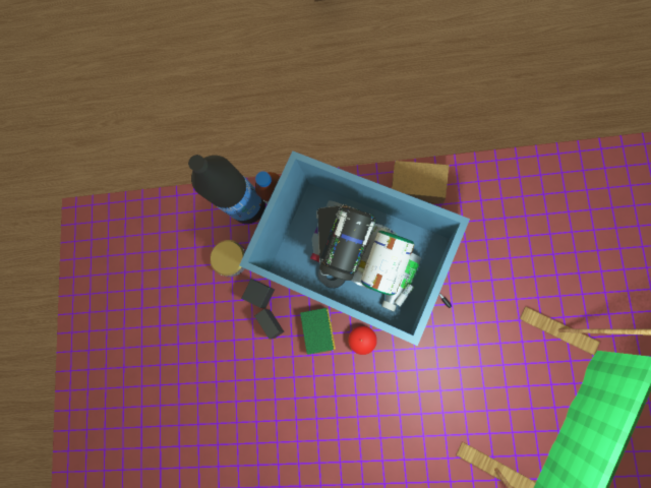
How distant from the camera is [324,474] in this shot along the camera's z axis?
100.8 centimetres

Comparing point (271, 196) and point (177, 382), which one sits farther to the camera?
point (177, 382)

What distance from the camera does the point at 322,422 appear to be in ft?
3.370

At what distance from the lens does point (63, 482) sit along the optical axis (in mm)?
1082

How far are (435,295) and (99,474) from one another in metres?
0.869

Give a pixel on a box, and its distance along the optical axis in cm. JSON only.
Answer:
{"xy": [421, 180], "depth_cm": 103.6}

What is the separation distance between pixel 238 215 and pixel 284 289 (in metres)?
0.202

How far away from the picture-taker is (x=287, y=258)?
43.30 inches

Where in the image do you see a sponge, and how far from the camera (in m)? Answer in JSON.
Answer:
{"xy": [317, 330], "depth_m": 1.027}

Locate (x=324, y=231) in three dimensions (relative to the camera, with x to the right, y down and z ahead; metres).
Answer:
(-0.001, -0.028, 1.028)

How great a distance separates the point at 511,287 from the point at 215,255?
67.1cm

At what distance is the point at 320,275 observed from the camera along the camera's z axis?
1.063 meters

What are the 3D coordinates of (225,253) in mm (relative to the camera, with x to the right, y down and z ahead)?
(-233, 23, 1089)

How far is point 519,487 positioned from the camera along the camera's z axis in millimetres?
942

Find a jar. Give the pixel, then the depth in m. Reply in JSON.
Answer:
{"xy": [346, 242], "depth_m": 0.888}

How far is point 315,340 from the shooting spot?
3.360 ft

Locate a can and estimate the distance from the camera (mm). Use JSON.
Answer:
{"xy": [387, 262], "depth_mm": 867}

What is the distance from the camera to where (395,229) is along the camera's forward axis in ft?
3.534

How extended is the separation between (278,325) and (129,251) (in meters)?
0.428

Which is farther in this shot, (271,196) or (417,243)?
(417,243)
